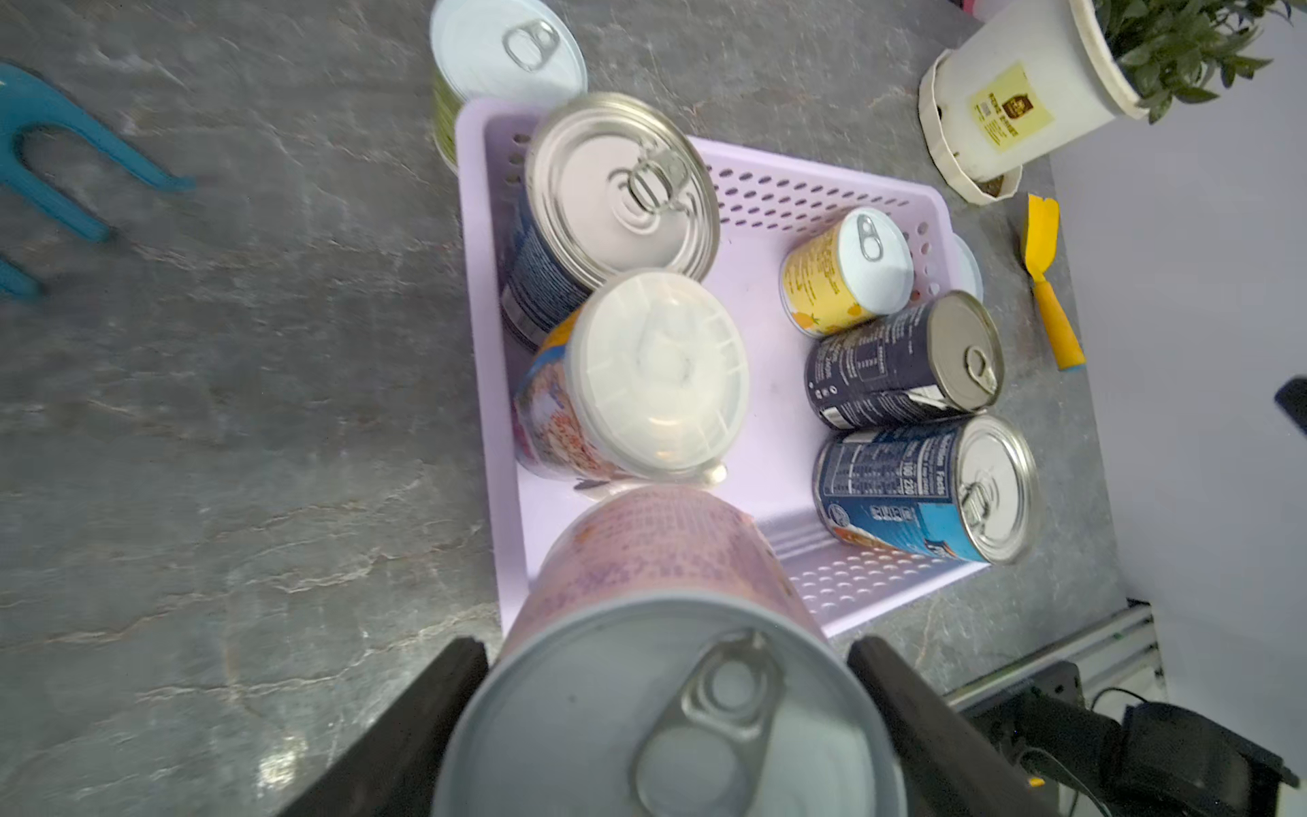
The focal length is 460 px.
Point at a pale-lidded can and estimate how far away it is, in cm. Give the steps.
Location: (506, 49)
Opposite edges: (434, 86), (587, 82)
Span in pixels = √((587 - 434)² + (86 - 82)²) = 153 px
Actual span ≈ 7.6 cm
Depth = focal length × actual span / span in pixels = 460 × 7.6 / 153 = 22.8 cm
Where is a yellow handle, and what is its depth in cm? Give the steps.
Location: (1059, 330)
Opposite edges: (1042, 281), (1073, 366)
Span in pixels = √((1073 - 1042)² + (366 - 281)²) = 90 px
Actual span ≈ 9.8 cm
Depth = focal length × actual span / span in pixels = 460 × 9.8 / 90 = 50.1 cm
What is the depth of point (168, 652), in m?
0.192
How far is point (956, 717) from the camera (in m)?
0.068
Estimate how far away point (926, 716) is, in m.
0.070
